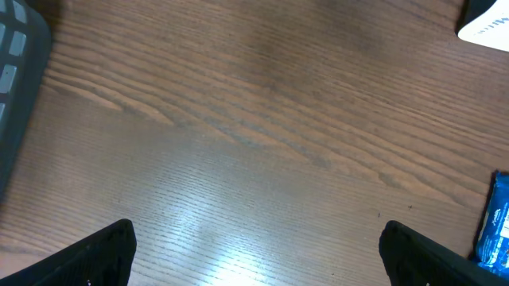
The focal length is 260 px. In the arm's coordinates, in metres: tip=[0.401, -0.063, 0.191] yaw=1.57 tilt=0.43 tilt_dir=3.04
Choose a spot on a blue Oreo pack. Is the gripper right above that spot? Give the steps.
Blue Oreo pack: pixel (491, 249)
Where the gripper would land: (247, 167)
Error right in the image ≈ 0.276 m
Error up in the image ≈ -0.090 m
Image right, in the arm's axes = (cos(yaw), sin(yaw)) = (cos(1.57), sin(1.57)) = (0.001, 1.000)
Image up, in the arm's axes = (-sin(yaw), cos(yaw)) = (-1.000, 0.001)
Move = error right · image right + error up · image up = 0.276 · (0.001, 1.000) + (-0.090) · (-1.000, 0.001) = (0.090, 0.276) m
Target = tip + move = (0.401, -0.063) + (0.090, 0.276) = (0.491, 0.213) m
Distance to move = √(0.090² + 0.276²) = 0.290 m
Lined up (within 0.02 m)? 0.290 ≥ 0.02, so no
